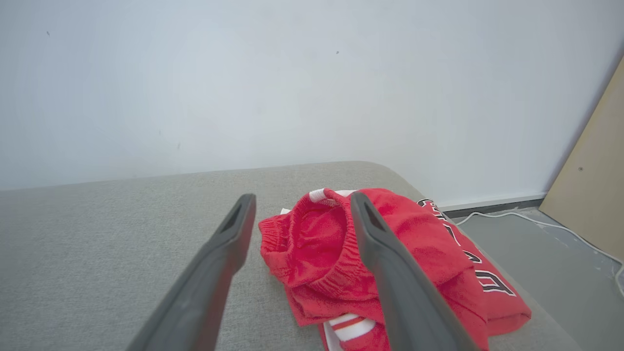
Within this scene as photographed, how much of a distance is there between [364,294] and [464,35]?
0.660 meters

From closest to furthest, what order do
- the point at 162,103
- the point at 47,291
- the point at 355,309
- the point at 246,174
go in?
the point at 355,309 → the point at 47,291 → the point at 246,174 → the point at 162,103

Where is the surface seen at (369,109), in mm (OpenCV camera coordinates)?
(149, -162, 600)

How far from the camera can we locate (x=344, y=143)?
2.067 feet

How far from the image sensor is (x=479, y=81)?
620 mm

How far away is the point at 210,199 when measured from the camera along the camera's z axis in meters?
0.323

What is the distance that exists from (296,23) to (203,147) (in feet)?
1.133

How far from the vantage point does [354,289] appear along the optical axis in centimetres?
16.5

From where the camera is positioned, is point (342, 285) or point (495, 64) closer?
point (342, 285)

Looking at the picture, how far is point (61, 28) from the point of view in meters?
0.406

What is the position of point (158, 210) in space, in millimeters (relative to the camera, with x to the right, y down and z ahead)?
(-191, 47, 297)

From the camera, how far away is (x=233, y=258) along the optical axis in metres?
0.078

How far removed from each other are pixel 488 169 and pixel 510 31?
41.8 centimetres

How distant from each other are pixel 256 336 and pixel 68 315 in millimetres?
156

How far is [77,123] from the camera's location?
0.485m

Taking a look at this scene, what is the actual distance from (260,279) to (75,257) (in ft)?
0.624

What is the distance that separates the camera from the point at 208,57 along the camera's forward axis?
48.0cm

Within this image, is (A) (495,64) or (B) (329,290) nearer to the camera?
(B) (329,290)

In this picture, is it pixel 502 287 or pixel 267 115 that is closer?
pixel 502 287

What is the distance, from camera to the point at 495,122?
69.7 centimetres

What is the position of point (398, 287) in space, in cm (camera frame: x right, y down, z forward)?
(2.4, 3.1, 6.5)

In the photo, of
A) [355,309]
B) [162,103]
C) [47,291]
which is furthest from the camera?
[162,103]

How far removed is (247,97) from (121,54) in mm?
249
